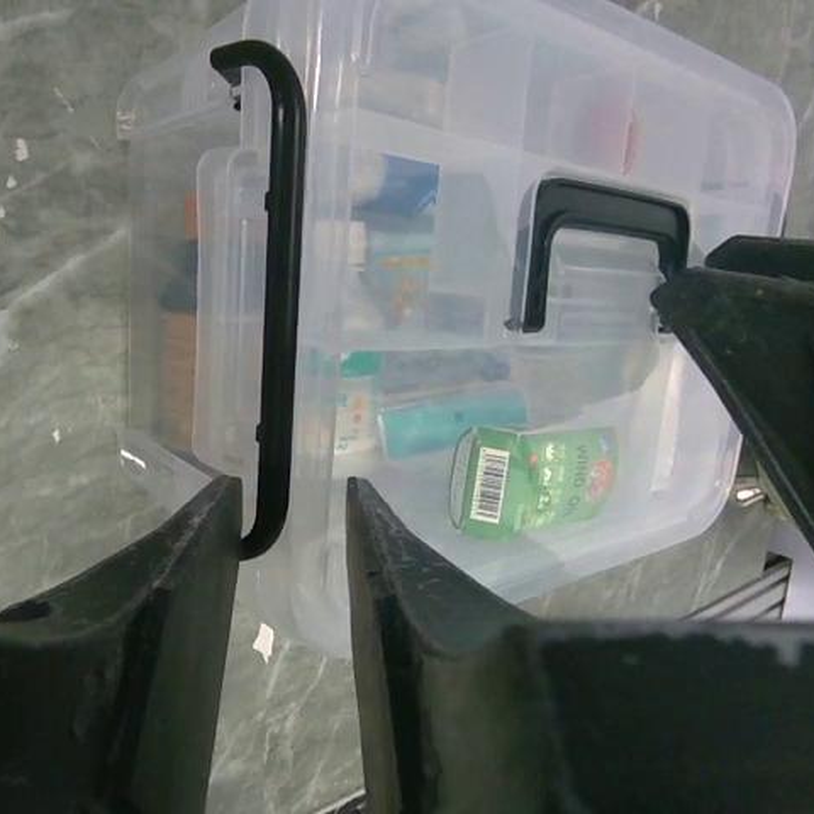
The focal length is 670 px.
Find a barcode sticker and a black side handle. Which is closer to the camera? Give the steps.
Barcode sticker: at (487, 496), depth ≈ 19.1 cm
Black side handle: at (284, 199), depth ≈ 12.8 cm
Compare the depths: 12.8 < 19.1
Closer to the camera: black side handle
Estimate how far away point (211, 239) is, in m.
0.138
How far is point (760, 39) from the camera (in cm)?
46.7
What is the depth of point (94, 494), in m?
0.254
